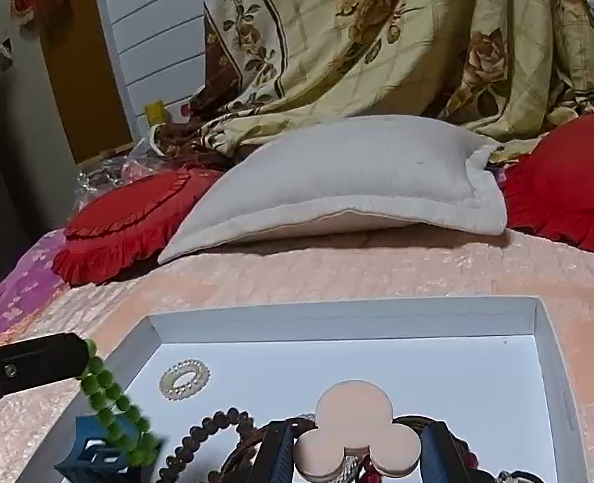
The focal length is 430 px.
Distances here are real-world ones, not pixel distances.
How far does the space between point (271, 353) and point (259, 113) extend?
0.812m

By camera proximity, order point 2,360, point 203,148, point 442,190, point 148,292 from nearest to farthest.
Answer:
point 2,360 → point 442,190 → point 148,292 → point 203,148

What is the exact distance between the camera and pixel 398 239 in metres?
0.464

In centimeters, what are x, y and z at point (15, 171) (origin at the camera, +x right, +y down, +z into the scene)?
(-128.3, -37.9, 165.4)

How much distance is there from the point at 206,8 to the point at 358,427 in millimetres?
1120

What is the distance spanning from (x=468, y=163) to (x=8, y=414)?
563mm

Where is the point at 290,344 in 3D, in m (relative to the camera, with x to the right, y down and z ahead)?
(-0.005, 0.081, 0.333)

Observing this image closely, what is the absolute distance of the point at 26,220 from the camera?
1.676m

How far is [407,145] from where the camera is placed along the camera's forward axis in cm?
46.5

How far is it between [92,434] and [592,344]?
13.94 inches

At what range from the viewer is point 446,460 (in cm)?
8.7

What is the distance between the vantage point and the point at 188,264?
52.5 cm

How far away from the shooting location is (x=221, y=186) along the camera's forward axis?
56.6 centimetres

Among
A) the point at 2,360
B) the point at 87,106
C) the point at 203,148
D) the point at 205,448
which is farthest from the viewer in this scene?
the point at 87,106

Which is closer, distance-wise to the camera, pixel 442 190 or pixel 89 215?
pixel 442 190

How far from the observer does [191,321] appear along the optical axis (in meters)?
0.369

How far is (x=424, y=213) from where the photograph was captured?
40.5 cm

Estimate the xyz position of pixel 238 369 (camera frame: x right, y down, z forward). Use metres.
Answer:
(-0.046, 0.097, 0.322)

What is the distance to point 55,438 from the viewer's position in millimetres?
261

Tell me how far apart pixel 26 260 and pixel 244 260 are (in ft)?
2.070

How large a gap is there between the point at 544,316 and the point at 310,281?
23.3 cm

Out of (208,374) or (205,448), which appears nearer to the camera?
(205,448)
